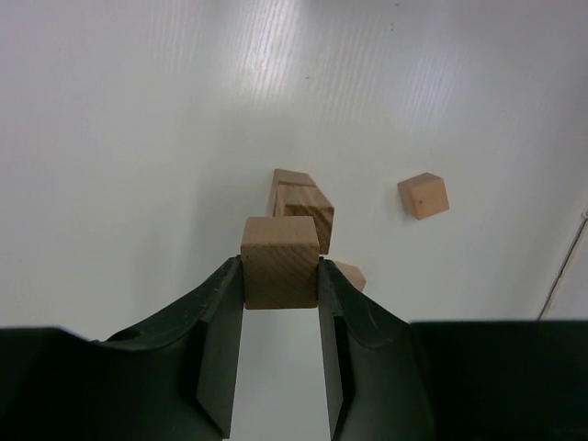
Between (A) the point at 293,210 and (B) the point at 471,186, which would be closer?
(A) the point at 293,210

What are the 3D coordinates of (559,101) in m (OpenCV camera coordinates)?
(0.238, -0.108, 0.323)

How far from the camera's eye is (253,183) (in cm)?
31.6

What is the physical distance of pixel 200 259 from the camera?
13.08 inches

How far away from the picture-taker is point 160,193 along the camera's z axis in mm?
311

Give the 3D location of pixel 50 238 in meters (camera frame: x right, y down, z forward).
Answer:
(-0.216, 0.015, 0.312)

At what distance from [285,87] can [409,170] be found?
0.133m

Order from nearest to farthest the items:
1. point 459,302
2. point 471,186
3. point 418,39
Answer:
point 418,39 → point 471,186 → point 459,302

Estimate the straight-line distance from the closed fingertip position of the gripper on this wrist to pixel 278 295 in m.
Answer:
0.012

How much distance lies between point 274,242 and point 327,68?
0.207 metres

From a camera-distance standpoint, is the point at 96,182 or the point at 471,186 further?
the point at 471,186

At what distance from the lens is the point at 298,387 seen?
0.385 metres

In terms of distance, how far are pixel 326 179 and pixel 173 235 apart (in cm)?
14.6

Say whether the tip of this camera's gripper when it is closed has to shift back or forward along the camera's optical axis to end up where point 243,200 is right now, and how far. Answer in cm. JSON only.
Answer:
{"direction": "forward", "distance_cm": 17.1}

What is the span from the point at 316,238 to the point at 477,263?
0.282m

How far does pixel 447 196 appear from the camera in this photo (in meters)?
0.339

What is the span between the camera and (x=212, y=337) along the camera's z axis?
0.298 ft

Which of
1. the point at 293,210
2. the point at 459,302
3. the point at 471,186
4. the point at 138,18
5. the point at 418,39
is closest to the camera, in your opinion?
the point at 293,210

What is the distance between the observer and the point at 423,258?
0.356m

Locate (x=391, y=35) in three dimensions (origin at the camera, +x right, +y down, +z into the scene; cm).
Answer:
(7.7, -15.2, 29.3)

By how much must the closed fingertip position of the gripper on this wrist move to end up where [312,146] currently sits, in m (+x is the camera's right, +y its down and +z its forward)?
(0.020, -0.083, 0.164)

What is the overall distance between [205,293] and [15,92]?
0.286 meters

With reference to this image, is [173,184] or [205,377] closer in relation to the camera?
[205,377]

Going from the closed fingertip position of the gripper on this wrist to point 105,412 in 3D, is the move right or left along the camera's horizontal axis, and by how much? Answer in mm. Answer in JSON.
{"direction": "left", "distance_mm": 19}

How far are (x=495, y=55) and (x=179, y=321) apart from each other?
341 mm

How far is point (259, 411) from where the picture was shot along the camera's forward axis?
38.9 cm

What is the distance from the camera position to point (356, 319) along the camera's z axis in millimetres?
83
